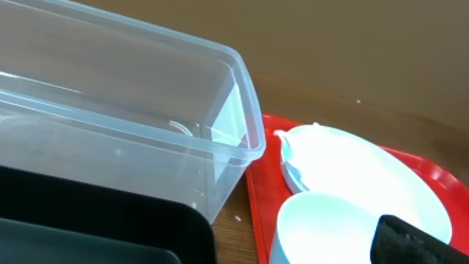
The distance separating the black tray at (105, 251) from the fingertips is 0.209 m.
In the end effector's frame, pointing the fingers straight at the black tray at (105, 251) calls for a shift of 0.055 m to the left and 0.151 m down.
